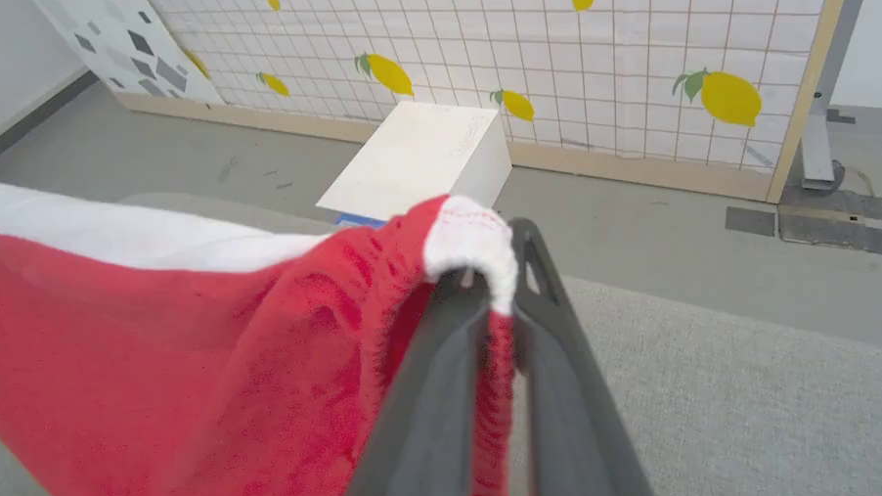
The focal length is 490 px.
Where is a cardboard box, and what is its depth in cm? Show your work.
Location: (431, 154)
Opposite edges: (345, 168), (507, 144)
Apparent span = sqrt((507 - 345)^2 + (168 - 144)^2) = 164 px
Actual span: about 29.6 cm
Distance = focal length * actual span / apparent span = 490 * 29.6 / 164 = 88.4 cm
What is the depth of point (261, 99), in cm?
117.1
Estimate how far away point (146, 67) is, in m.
1.272
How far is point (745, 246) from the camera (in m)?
0.746
